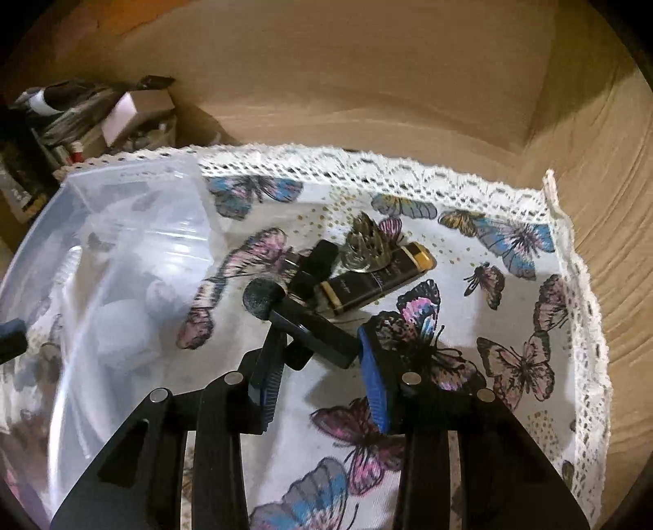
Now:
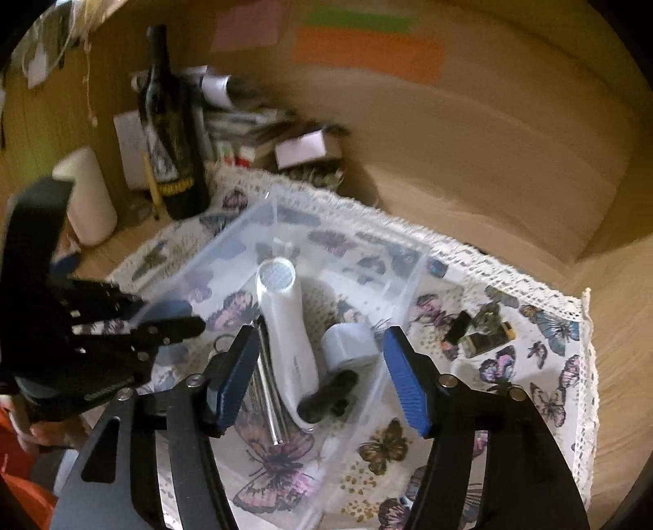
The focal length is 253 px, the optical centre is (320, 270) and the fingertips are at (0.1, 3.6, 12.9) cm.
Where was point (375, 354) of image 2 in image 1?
[142, 340]
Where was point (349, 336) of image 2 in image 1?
[107, 322]
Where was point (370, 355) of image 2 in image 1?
[134, 342]
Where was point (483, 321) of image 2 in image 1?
[351, 249]
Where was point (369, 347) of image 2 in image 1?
[133, 331]
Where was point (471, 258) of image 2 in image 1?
[337, 162]
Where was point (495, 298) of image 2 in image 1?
[392, 210]
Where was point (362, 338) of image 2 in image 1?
[127, 320]
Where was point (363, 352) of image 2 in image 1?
[124, 341]
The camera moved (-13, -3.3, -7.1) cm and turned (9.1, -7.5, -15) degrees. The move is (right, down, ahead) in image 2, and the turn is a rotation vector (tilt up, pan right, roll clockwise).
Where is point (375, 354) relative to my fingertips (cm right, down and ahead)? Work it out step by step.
In image 1: (142, 340)
Lens distortion: too large to triangulate
Estimated depth ≈ 18.1 cm
Right of the camera ≈ 4.2 cm
Down from the camera ≈ 6.4 cm
From the fingertips = (right, down, depth) - fingertips = (4.2, 6.4, 18.1) - (0.1, 3.6, 12.9) = (4.1, 2.8, 5.2) cm
Is that point where the fingertips would close? no
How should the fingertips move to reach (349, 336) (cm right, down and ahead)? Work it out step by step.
In image 1: (107, 322)
Lens distortion: too large to triangulate
Estimated depth ≈ 18.1 cm
Right of the camera ≈ 2.1 cm
Down from the camera ≈ 4.9 cm
From the fingertips = (right, down, depth) - fingertips = (2.1, 4.9, 18.1) - (0.1, 3.6, 12.9) = (2.0, 1.3, 5.2) cm
Is that point where the fingertips would close? no
